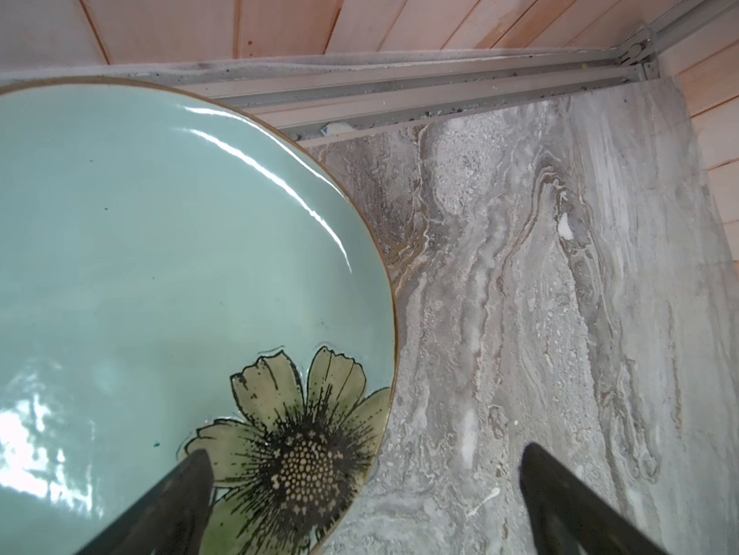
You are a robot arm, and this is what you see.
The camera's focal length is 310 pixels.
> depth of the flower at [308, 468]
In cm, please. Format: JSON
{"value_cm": 14.2}
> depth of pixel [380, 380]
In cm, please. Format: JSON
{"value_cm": 15.4}
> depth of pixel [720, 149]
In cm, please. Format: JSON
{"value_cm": 40.3}
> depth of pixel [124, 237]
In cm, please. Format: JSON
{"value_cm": 12.2}
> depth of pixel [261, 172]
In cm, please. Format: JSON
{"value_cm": 14.1}
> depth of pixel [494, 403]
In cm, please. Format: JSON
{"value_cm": 20.9}
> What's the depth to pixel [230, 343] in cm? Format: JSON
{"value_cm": 14.0}
